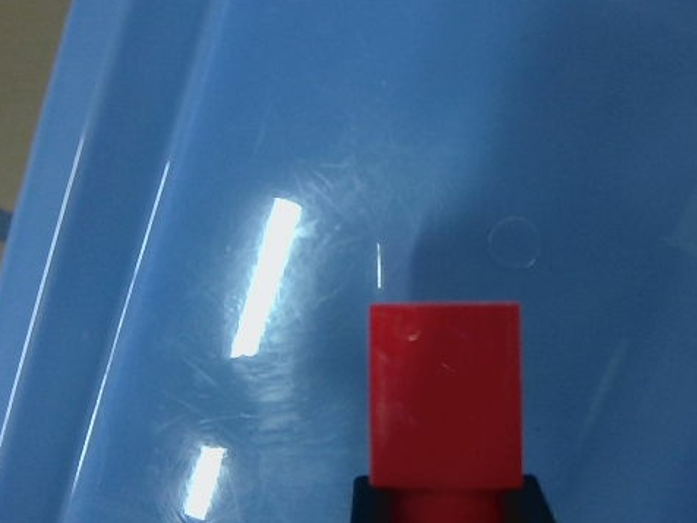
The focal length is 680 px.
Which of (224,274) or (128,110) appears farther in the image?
(224,274)

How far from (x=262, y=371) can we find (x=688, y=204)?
14.0cm

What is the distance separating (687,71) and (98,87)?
165mm

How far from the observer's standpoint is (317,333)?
0.210 metres

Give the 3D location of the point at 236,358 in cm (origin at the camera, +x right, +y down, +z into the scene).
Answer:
(-3.5, 3.0, 21.3)

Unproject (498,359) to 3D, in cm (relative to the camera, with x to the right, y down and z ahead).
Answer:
(3.0, 2.0, 13.4)

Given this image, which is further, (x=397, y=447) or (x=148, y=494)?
(x=148, y=494)

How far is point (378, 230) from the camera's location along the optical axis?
20.5 centimetres

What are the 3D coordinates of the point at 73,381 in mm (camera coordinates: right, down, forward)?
(-82, 36, 207)

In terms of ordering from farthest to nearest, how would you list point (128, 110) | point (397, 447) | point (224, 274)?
point (224, 274), point (128, 110), point (397, 447)

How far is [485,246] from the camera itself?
0.670 ft

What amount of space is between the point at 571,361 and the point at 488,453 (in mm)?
86

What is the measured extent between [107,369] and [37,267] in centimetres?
4.4

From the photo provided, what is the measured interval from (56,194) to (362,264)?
0.282 feet

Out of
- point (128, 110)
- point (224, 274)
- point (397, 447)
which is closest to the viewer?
point (397, 447)

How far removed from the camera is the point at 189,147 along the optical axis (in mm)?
206

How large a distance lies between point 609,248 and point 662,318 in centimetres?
2.8

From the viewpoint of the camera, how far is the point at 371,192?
0.670 feet

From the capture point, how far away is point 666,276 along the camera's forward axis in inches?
7.95

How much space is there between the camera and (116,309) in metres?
0.212

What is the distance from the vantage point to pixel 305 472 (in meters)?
0.216

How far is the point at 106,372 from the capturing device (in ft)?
0.706

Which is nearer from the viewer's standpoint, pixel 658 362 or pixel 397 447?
pixel 397 447
